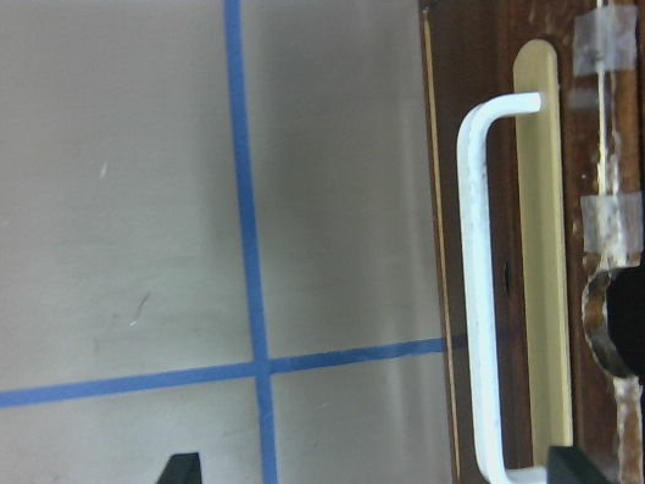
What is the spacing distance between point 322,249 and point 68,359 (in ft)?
0.568

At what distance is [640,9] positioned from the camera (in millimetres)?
181

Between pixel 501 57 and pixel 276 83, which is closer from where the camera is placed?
pixel 501 57

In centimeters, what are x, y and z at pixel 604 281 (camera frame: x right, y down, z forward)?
(10.3, 1.4, 20.7)

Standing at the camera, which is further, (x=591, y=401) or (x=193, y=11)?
(x=193, y=11)

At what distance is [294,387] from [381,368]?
0.198 feet

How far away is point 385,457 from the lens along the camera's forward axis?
0.389 metres

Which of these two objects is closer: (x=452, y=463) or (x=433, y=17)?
(x=433, y=17)

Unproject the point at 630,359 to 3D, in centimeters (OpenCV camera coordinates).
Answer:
(11.1, 4.2, 20.1)

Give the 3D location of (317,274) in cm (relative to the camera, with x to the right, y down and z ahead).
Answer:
(-0.3, 2.2, 37.3)

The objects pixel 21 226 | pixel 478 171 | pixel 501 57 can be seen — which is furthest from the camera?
pixel 21 226

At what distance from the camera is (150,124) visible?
350 millimetres

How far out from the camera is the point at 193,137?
354mm

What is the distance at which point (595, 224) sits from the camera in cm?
19.7

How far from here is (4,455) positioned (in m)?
0.347

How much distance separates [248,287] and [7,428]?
0.561ft

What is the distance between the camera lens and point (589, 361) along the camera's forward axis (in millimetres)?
209

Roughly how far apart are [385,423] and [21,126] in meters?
0.299

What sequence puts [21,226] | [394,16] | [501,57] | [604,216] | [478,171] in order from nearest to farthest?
[604,216], [478,171], [501,57], [21,226], [394,16]

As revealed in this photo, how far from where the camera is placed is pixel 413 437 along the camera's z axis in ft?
1.284

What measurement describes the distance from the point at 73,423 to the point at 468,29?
0.328 meters

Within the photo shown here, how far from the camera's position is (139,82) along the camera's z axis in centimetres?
34.8

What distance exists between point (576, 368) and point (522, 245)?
55mm
